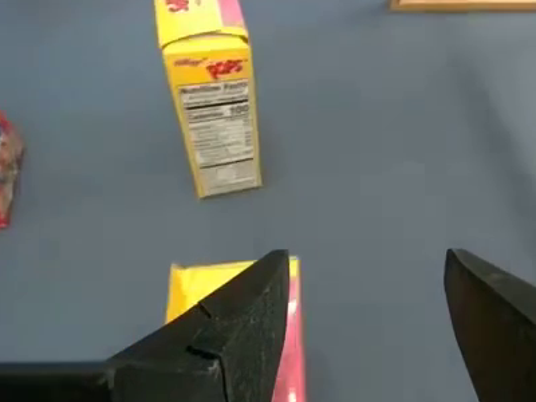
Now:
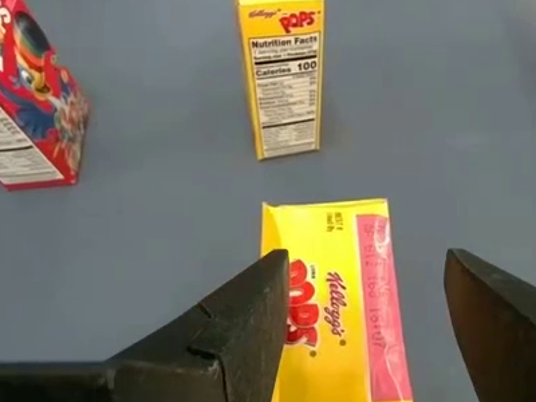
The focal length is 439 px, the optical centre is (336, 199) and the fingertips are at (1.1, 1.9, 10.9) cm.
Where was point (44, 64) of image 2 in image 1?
out of view
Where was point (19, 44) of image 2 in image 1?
out of view
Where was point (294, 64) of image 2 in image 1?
[225, 109]
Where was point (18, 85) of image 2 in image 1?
out of view
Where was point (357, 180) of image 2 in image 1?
[300, 215]
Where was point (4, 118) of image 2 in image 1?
out of view
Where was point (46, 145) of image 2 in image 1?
out of view
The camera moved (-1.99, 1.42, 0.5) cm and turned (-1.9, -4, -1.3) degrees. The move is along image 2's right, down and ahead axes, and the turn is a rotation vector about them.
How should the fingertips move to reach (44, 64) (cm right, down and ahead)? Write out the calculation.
Match in image 1: out of view, so can't triangulate
Depth by eye ≈ 26.4 cm
Right of the camera ≈ -17.8 cm
Down from the camera ≈ -8.2 cm
From the fingertips = (right, down, depth) - fingertips = (-17.8, -8.2, 26.4) - (1.1, 1.9, 10.9) = (-18.9, -10.1, 15.5) cm
Would the fingertips close on that exact spot? no
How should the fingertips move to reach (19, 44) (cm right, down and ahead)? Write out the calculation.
Match in image 1: out of view, so can't triangulate
Depth by eye ≈ 24.1 cm
Right of the camera ≈ -17.6 cm
Down from the camera ≈ -8.6 cm
From the fingertips = (right, down, depth) - fingertips = (-17.6, -8.6, 24.1) - (1.1, 1.9, 10.9) = (-18.7, -10.5, 13.2) cm
Would the fingertips close on that exact spot? no
